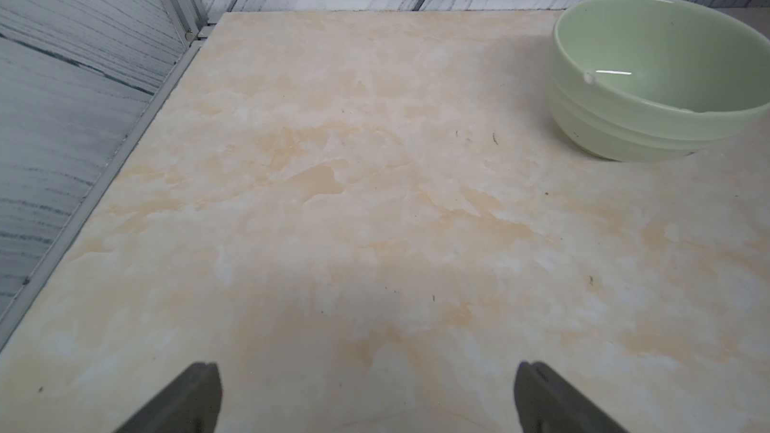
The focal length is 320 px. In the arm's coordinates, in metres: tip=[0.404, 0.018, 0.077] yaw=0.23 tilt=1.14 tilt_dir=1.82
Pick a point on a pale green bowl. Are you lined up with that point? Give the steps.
Pale green bowl: at (663, 74)
Spot straight below the gripper: (362, 399)
Error right in the picture: about 0.209 m
Error up in the picture: about 0.171 m
Picture right, in the arm's axes = (cos(yaw), sin(yaw)) = (cos(0.23), sin(0.23)) = (0.974, 0.228)
Picture up, in the arm's axes = (-sin(yaw), cos(yaw)) = (-0.228, 0.974)
Move = error right * picture right + error up * picture up = 0.209 * (0.974, 0.228) + 0.171 * (-0.228, 0.974) = (0.165, 0.214) m
Goal = tip + move = (0.404, 0.018) + (0.165, 0.214) = (0.569, 0.232) m
Length of the move = sqrt(0.165^2 + 0.214^2) = 0.270 m
Lined up (within 0.02 m)? 0.270 >= 0.02, so no
